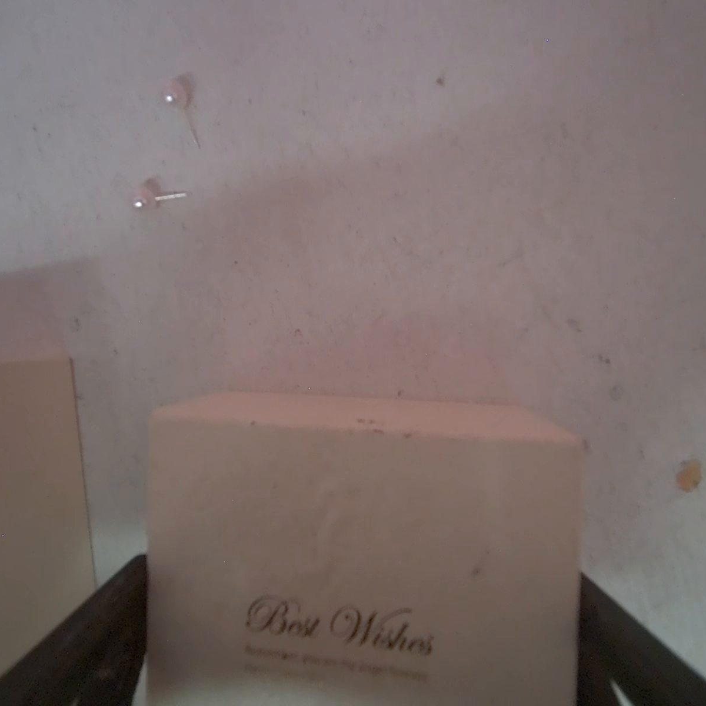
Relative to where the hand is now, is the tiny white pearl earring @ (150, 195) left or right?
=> Left.
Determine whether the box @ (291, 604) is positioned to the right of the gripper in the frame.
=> No.
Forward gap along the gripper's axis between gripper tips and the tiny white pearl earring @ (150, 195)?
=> About 69 millimeters.
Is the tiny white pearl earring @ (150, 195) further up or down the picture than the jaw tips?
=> Up.
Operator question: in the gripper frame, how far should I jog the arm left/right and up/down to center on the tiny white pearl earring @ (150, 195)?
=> 63 millimeters to the left, 74 millimeters up.
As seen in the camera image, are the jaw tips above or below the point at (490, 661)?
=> Above.
